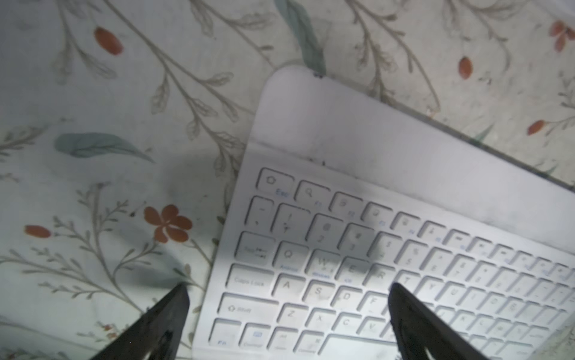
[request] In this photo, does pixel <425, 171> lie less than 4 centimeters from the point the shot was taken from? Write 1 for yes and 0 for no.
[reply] 0
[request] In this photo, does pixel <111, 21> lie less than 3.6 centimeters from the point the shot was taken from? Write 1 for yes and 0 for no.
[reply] 0
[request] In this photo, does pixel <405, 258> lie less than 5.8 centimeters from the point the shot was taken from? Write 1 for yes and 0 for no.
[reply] 0
